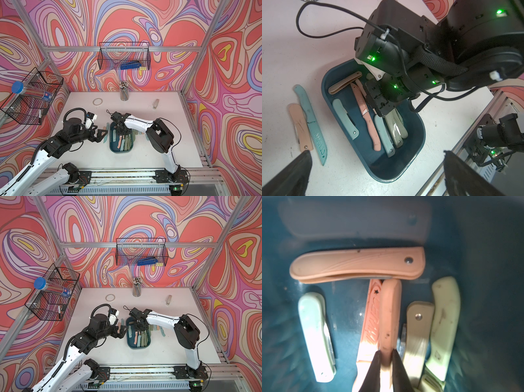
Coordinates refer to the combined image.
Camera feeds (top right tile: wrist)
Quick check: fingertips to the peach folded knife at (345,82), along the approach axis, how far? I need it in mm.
230 mm

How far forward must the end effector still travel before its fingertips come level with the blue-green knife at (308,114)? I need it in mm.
159 mm

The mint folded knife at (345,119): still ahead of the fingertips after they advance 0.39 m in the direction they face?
No

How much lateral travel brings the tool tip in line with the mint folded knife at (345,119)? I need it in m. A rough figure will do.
Left: 0.07 m

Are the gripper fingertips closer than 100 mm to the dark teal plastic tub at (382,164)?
No

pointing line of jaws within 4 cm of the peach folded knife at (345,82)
No

